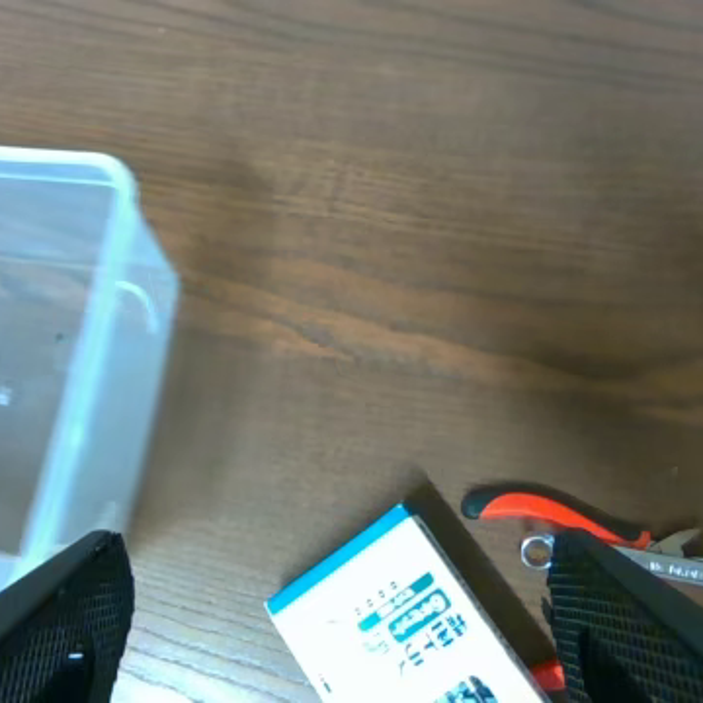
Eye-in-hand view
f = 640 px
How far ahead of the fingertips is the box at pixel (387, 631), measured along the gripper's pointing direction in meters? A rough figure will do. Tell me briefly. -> 0.12 metres from the fingertips.
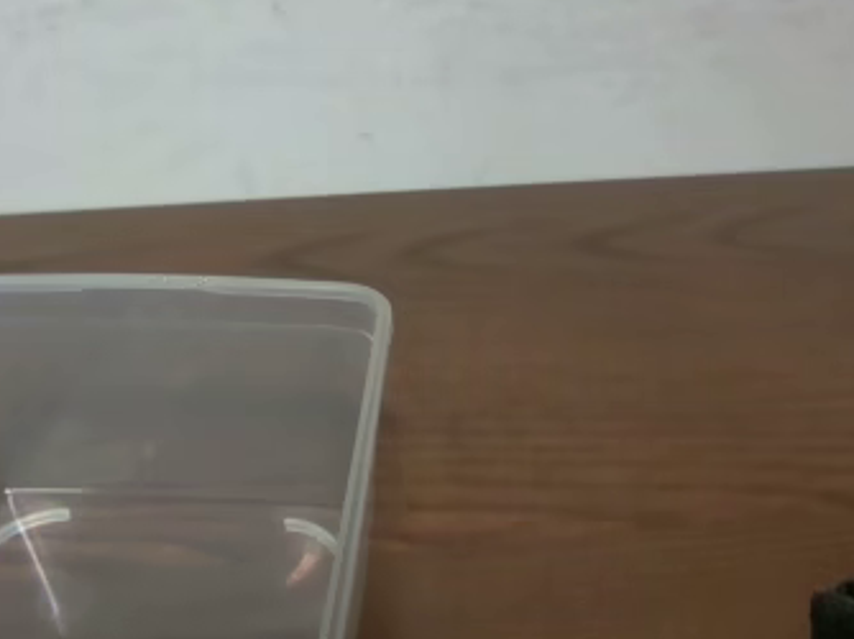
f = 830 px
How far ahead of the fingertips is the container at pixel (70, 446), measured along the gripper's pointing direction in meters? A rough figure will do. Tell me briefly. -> 0.22 metres from the fingertips.
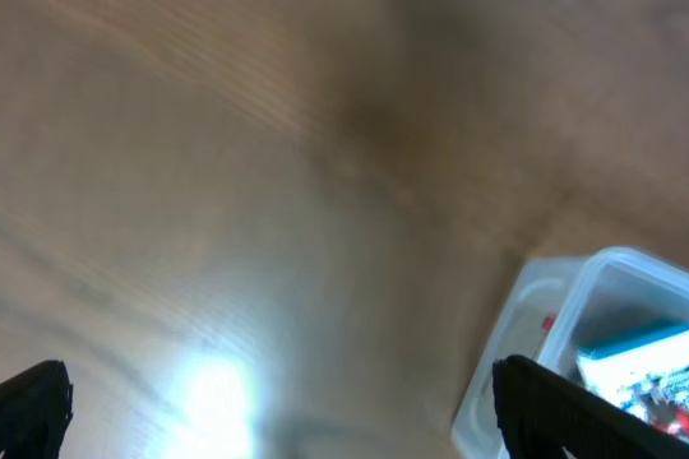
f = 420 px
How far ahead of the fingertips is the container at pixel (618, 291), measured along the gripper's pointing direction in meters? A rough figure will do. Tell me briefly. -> 0.21 metres from the fingertips.
